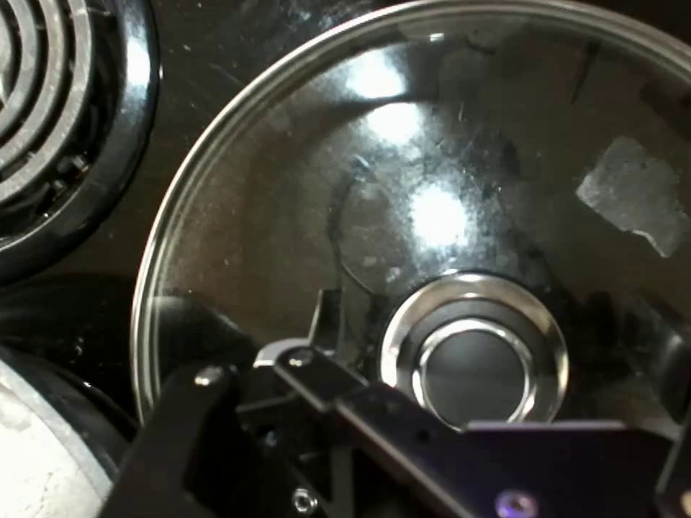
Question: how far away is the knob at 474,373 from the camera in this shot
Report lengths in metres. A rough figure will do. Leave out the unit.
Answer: 0.17

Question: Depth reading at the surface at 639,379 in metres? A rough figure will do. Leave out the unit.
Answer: 0.18

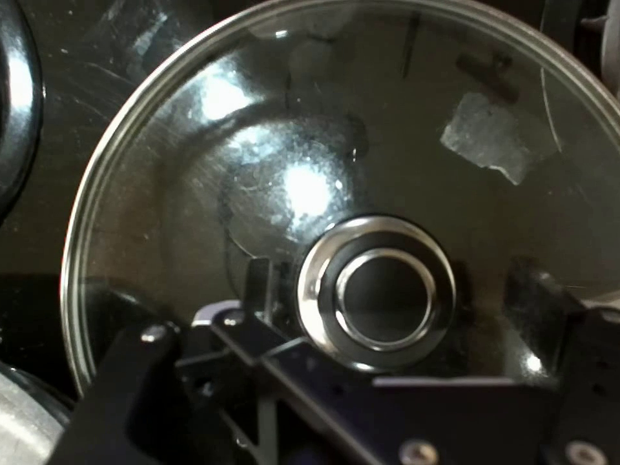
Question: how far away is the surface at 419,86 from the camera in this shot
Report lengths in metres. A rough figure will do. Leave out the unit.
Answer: 0.22

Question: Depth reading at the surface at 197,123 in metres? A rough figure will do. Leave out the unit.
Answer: 0.21

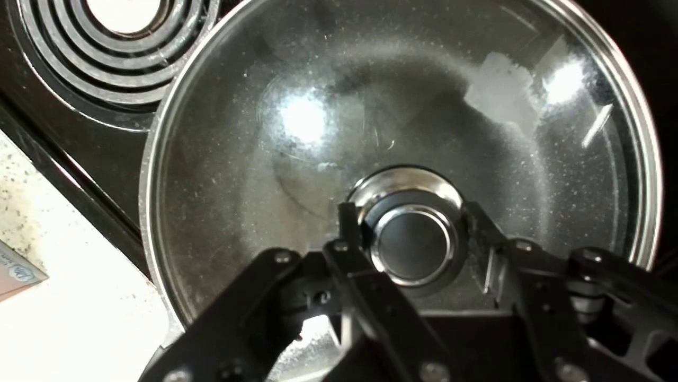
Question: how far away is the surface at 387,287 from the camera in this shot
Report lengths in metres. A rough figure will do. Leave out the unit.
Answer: 0.10

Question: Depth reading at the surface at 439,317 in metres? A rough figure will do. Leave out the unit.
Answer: 0.10

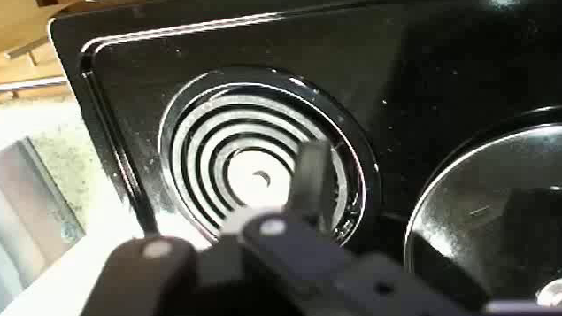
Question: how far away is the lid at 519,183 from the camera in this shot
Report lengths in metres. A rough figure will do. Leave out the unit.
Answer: 0.43

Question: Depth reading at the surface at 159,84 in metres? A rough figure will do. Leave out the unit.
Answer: 0.52

